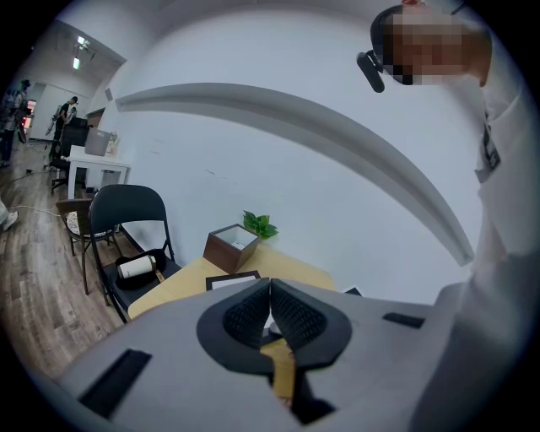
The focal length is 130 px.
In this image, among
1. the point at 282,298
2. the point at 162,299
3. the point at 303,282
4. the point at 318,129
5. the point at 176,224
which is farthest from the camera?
the point at 176,224

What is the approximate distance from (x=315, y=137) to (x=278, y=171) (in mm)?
282

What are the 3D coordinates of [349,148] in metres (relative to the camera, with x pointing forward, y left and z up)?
(0.595, -0.444, 0.383)

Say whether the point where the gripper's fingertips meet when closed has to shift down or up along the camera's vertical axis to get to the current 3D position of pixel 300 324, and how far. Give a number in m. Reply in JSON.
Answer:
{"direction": "down", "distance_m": 0.017}

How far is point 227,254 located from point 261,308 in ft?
1.034

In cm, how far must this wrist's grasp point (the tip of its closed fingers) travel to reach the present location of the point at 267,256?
51.3

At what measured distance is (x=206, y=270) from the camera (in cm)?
35.5

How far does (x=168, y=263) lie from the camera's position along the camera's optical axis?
0.623 m

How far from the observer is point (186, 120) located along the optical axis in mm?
716

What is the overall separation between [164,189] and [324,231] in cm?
116.6

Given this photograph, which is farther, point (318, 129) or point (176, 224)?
point (176, 224)

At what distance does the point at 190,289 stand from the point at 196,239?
0.625 m

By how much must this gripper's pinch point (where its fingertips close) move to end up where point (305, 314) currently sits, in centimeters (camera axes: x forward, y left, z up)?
(-4.6, -1.3, -0.6)

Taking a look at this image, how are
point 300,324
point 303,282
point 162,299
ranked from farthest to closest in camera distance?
point 303,282, point 162,299, point 300,324

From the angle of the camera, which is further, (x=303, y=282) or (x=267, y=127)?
(x=267, y=127)

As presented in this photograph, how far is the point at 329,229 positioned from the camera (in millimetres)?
670

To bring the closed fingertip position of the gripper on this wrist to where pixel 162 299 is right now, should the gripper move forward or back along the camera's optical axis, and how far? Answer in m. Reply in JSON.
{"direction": "forward", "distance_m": 0.090}

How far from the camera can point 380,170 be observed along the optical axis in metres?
0.580

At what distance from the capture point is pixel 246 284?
0.095 m

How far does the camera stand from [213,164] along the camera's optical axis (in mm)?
722

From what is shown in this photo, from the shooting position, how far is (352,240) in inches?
25.91

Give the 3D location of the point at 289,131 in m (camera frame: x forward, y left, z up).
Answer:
(0.635, -0.110, 0.481)

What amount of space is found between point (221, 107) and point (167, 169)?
0.597m

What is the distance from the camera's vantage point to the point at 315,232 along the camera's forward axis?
0.683m

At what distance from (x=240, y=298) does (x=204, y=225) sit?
32.21 inches

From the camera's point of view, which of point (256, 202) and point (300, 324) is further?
point (256, 202)

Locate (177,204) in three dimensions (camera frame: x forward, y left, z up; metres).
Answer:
(0.798, 0.667, 0.085)
